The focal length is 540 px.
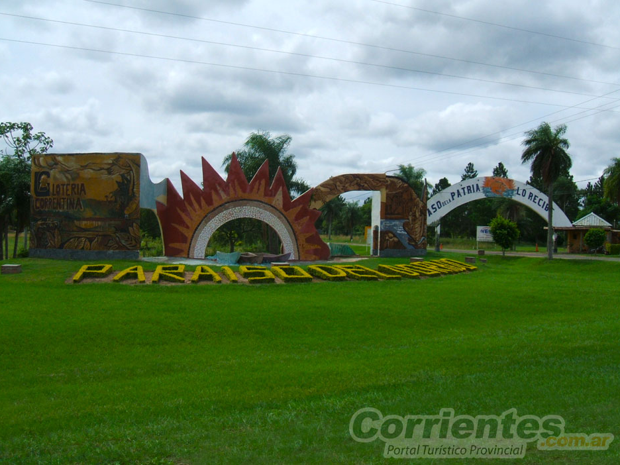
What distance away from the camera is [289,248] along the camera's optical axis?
2934 centimetres

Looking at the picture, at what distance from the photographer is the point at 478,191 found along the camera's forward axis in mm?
42361

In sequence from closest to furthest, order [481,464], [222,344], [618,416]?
[481,464] < [618,416] < [222,344]

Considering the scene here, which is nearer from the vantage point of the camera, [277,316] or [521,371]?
[521,371]

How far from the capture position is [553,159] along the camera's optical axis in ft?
124

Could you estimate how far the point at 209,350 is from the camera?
1204 cm

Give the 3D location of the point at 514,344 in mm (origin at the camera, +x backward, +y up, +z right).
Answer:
(-12170, -2506, 4587)

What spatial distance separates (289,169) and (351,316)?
27656mm

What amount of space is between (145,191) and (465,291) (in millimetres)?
16048

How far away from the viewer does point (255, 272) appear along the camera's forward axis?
2179 centimetres

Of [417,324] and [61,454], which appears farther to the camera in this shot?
[417,324]

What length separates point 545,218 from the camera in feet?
140

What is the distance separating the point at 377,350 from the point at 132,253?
16.6m

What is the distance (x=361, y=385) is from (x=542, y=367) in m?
3.61

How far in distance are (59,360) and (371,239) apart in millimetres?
27914

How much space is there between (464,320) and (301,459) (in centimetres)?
1147

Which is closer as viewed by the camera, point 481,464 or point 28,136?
point 481,464

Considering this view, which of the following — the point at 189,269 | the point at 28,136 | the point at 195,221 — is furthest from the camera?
the point at 28,136

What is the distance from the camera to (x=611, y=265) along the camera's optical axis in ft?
116

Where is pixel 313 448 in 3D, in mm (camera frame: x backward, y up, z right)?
(-5922, -2357, 40)

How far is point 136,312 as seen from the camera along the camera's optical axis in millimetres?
14720

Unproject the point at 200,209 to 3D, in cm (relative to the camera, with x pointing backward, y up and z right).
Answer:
(-2815, 119, -570)

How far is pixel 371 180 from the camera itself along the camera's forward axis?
33.4m
